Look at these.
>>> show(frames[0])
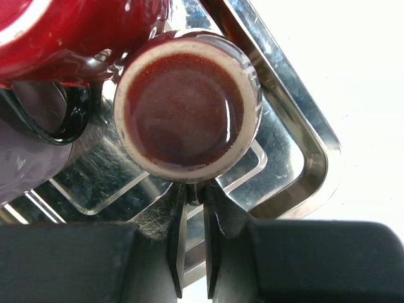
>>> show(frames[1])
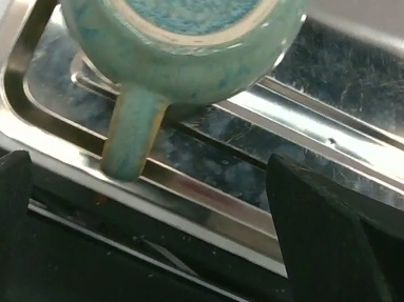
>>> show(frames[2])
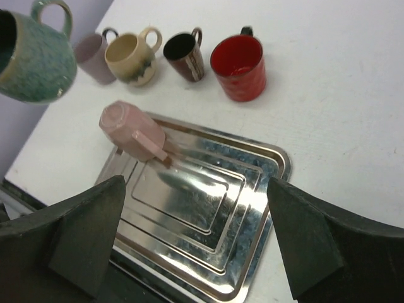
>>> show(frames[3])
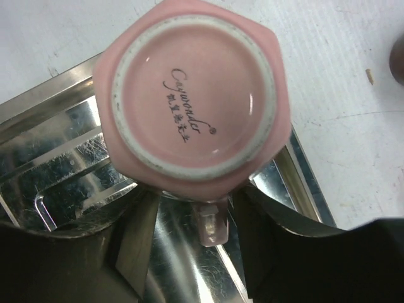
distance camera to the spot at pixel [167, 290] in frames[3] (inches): 7.7
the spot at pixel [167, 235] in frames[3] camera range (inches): 7.5
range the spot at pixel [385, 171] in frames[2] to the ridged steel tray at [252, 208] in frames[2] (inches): 7.6
